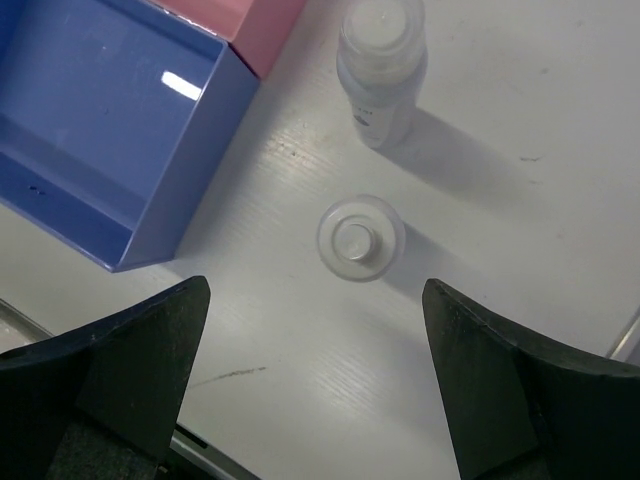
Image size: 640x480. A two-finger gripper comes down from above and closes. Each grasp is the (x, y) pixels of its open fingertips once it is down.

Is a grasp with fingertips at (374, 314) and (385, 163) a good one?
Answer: Yes

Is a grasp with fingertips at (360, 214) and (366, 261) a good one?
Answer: No

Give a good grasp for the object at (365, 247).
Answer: [[314, 198], [410, 277]]

